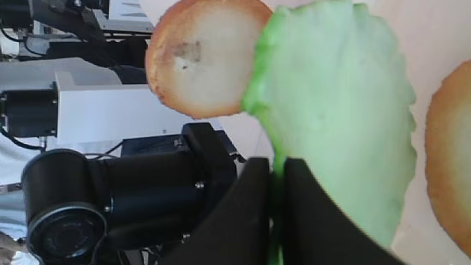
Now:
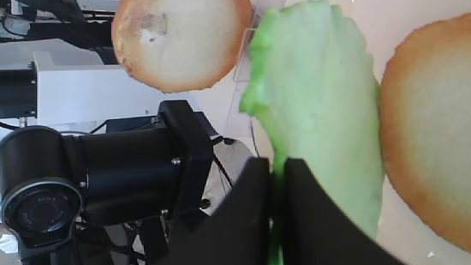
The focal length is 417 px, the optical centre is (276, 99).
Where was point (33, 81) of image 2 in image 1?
[54, 101]
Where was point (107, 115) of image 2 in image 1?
[123, 134]
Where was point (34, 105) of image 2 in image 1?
[55, 124]
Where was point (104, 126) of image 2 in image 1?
[121, 146]
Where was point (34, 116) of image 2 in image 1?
[54, 135]
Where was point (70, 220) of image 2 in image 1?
[94, 246]
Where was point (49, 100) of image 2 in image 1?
[69, 120]
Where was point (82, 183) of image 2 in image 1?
[107, 208]
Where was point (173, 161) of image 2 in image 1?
[196, 185]
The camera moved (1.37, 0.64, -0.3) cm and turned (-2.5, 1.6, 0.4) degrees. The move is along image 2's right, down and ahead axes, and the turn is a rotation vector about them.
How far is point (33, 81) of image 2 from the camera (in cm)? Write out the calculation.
Same point in image 1: (54, 101)
Lens distortion: small
Without the rotation = (54, 101) rotated by (2.5, -1.6, -0.4) degrees = (39, 84)
Disparity in x = 39 − 33 = 6 px, too small to triangulate
Depth by eye ≈ 85.4 cm
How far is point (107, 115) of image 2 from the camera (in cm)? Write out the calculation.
Same point in image 1: (123, 134)
Lens distortion: small
Without the rotation = (123, 134) rotated by (2.5, -1.6, -0.4) degrees = (110, 117)
Disparity in x = 110 − 107 = 3 px, too small to triangulate
Depth by eye ≈ 96.1 cm
